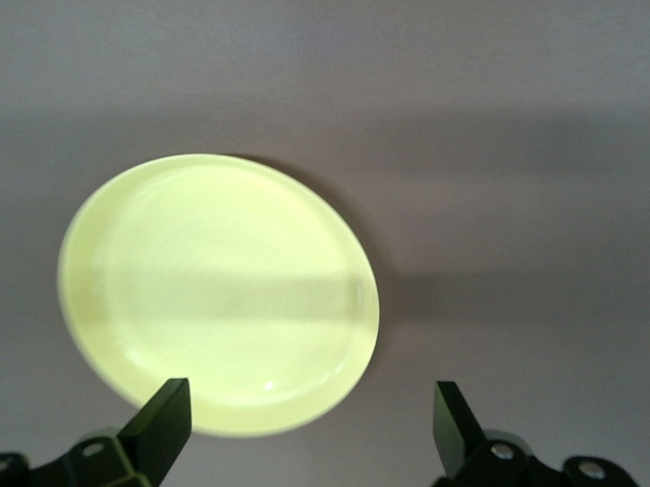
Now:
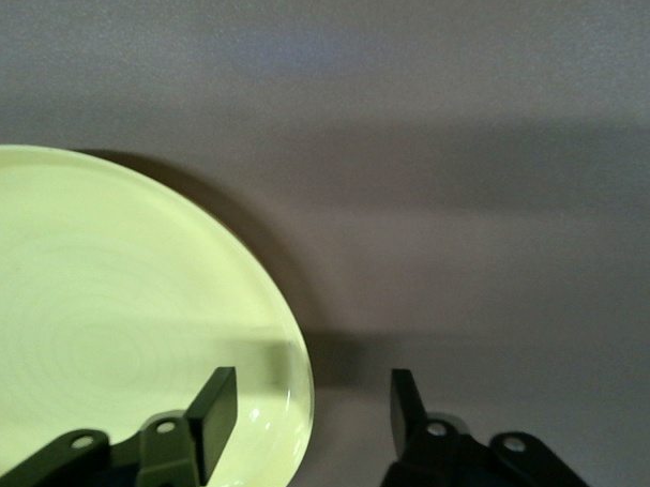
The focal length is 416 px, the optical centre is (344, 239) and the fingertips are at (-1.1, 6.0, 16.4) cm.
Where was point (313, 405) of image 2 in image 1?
[377, 325]
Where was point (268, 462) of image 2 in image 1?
[342, 367]
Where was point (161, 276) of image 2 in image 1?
[275, 237]
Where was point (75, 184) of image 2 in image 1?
[222, 176]
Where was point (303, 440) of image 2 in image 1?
[369, 350]
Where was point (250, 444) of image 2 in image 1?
[330, 354]
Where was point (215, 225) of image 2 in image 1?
[317, 201]
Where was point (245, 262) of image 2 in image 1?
[336, 227]
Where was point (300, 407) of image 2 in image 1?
[367, 327]
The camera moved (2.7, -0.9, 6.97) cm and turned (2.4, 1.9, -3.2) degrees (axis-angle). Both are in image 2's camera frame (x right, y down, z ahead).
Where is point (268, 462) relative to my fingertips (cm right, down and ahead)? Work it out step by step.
Match in image 1: (342, 367)
Lens distortion: small
Without the rotation = (342, 367) rotated by (-2.4, -1.9, 3.2) degrees = (320, 386)
Shift in y = 386 − 462 = -76 px
Pixels from centre = 386 − 239 = 147 px
Depth = (focal length × move down − pixels from centre × move ahead) / shift = (416 × (-0.9) − 147 × 6.97) / (-76) = (-374.4 − 1024.59) / (-76) = -1398.99 / (-76) = 18.4 cm
Right of the camera ≈ -3.4 cm
Down from the camera ≈ 10.1 cm
Offset = (right, down, depth) − fingertips = (-3.4, 10.1, 18.4) − (-1.1, 6.0, 16.4) = (-2.3, 4.1, 2.0) cm
Between the fingers? no
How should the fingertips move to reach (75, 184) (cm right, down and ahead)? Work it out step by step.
Match in image 1: (222, 176)
Lens distortion: small
Without the rotation = (222, 176) rotated by (-2.4, -1.9, 3.2) degrees = (211, 186)
Shift in x = 211 − 75 = 136 px
Pixels from centre = 211 − 344 = -133 px
Depth = (focal length × move right − pixels from centre × move ahead) / shift = (416 × 2.7 − (-133) × 6.97) / 136 = (1123.2 − (-927.01)) / 136 = 2050.21 / 136 = 15.1 cm
Right of the camera = (x − centre x) × depth / focal length = (75 − 344) × 15.1 / 416 = -9.8 cm
Down from the camera = (y − centre y) × depth / focal length = (184 − 239) × 15.1 / 416 = -2.0 cm
Offset = (right, down, depth) − fingertips = (-9.8, -2.0, 15.1) − (-1.1, 6.0, 16.4) = (-8.7, -8.0, -1.3) cm
Between the fingers? no
